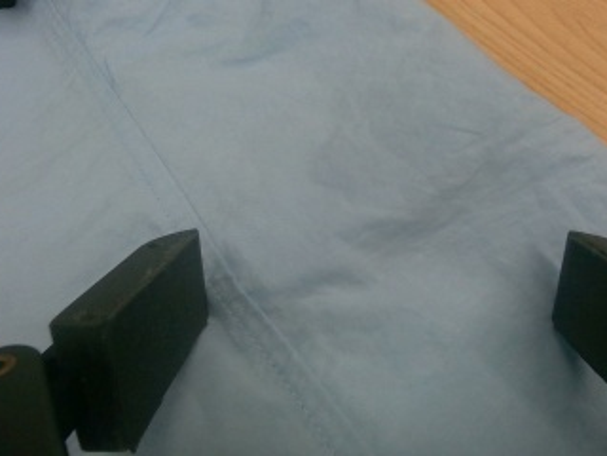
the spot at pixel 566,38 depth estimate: 14 centimetres
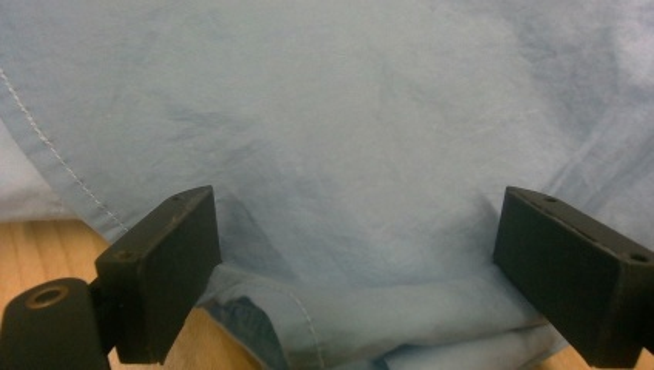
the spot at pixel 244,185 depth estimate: 11 centimetres
